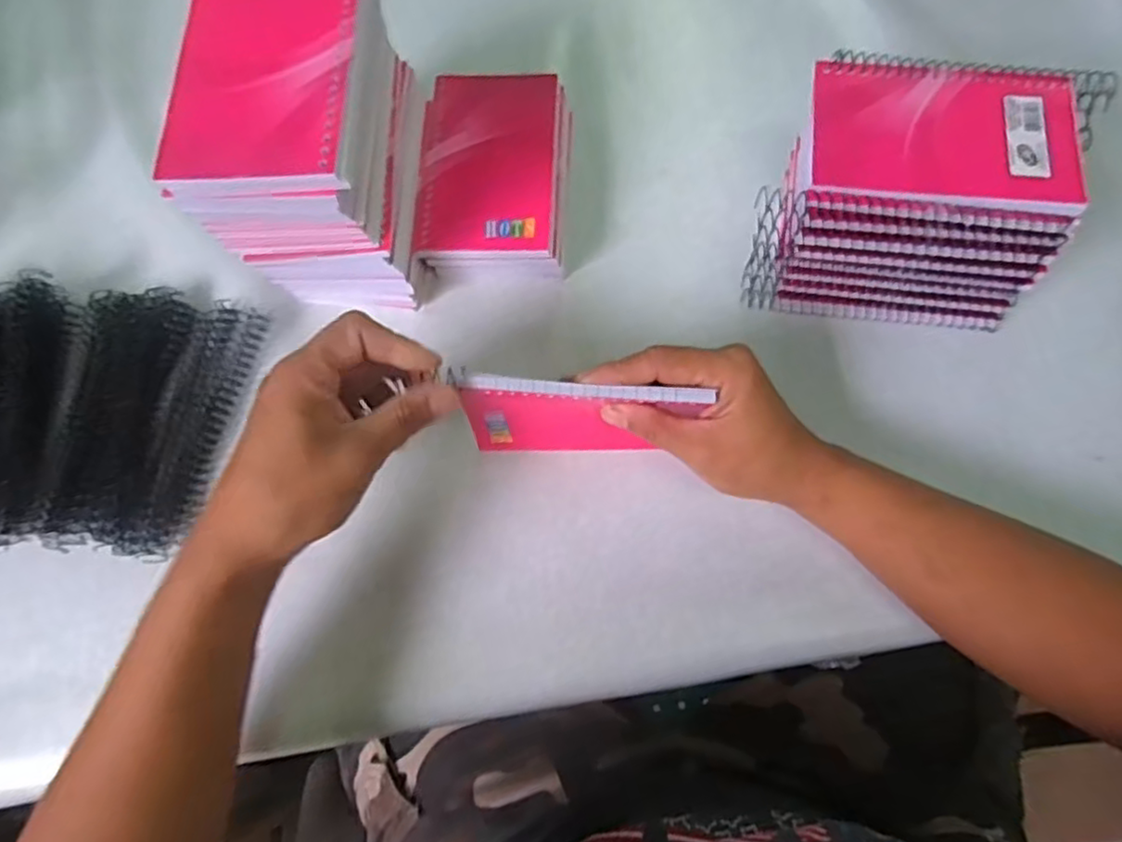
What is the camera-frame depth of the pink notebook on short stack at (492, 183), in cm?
40.9
